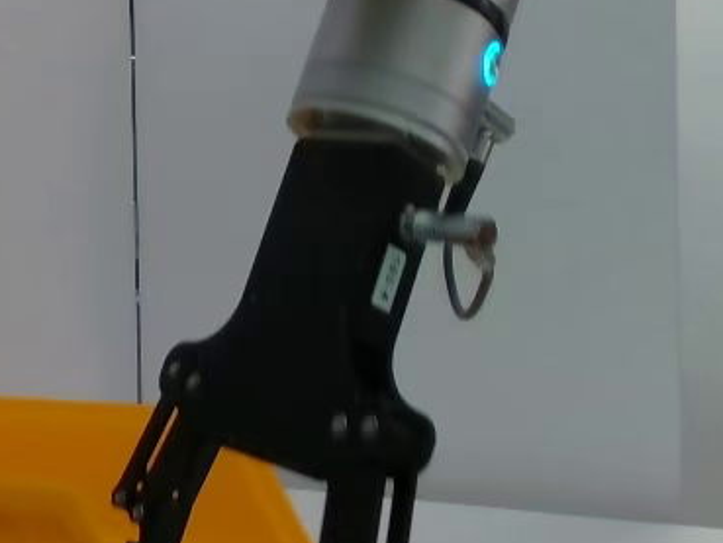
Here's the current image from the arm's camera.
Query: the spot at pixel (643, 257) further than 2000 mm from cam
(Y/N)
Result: N
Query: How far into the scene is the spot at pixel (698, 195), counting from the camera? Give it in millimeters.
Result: Close to 2281 mm.
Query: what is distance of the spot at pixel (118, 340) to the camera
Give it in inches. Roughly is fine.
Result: Around 35 in.
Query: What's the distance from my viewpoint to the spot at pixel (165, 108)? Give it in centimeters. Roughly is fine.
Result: Its depth is about 91 cm.
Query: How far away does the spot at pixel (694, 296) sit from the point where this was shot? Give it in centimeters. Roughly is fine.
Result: It's about 230 cm away.
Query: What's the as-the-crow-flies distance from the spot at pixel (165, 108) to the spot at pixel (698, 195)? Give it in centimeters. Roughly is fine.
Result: They're about 158 cm apart.
